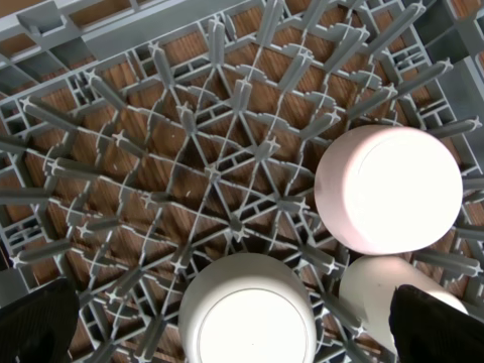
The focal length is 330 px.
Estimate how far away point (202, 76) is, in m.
0.333
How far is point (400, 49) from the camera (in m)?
0.341
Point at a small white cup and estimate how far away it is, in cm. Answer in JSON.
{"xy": [247, 323], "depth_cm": 23.9}
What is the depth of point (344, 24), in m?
0.319
